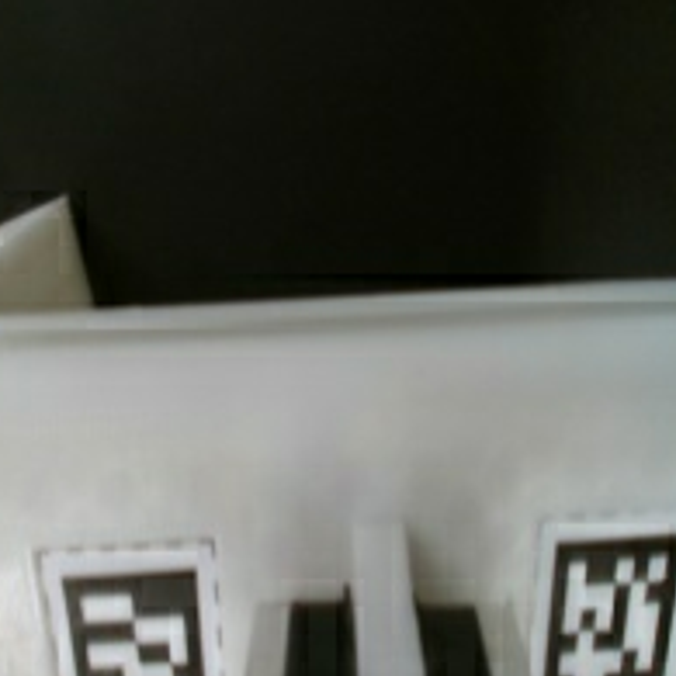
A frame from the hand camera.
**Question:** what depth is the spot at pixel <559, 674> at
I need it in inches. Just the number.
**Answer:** 4.6

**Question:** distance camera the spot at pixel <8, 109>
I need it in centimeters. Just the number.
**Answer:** 12.7

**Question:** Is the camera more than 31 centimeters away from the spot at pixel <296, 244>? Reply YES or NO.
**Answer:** NO

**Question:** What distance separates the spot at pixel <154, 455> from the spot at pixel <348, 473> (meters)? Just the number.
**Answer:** 0.037

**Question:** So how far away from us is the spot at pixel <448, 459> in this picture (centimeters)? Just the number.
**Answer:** 10.6

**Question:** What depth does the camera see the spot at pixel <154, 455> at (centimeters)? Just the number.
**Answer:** 10.5

